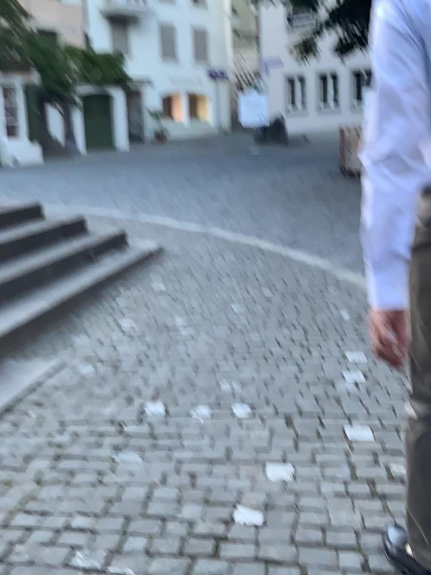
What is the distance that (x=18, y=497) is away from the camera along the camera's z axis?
2.68 metres

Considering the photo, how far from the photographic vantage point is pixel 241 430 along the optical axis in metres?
3.20

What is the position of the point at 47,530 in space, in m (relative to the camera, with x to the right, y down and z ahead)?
(-0.51, 0.74, 2.46)

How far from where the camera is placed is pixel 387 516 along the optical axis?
8.31 ft

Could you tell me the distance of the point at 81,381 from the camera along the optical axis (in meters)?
3.81

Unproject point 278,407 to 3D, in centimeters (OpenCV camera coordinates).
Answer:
(27, 51, 342)

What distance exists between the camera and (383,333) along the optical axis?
4.83 feet

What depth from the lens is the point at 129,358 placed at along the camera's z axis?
13.5 feet

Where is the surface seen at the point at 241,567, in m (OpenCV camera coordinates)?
(0.07, 0.78, 2.24)

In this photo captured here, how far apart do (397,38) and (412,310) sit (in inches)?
22.0

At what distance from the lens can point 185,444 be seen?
3.08m

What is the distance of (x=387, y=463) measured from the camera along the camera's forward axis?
9.45 ft

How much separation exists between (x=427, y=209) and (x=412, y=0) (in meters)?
0.42

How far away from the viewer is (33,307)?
15.4ft
